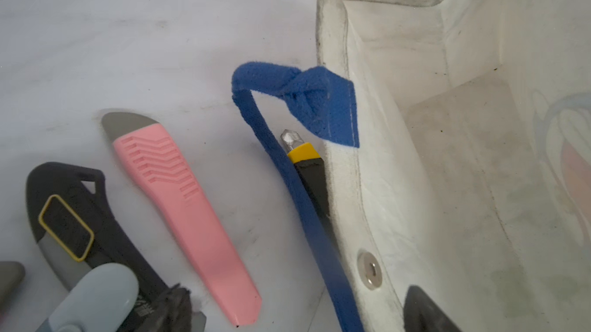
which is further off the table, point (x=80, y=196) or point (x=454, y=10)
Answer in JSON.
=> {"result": "point (x=454, y=10)"}
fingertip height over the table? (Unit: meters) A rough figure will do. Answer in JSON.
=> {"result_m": 0.12}
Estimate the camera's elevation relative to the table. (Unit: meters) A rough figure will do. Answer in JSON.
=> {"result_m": 0.21}
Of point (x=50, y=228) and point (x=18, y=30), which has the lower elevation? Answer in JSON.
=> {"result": "point (x=18, y=30)"}
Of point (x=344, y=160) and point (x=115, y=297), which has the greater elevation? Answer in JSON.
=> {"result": "point (x=344, y=160)"}
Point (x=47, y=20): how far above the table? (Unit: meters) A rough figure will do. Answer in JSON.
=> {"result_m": 0.00}
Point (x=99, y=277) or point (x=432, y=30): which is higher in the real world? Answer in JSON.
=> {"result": "point (x=432, y=30)"}
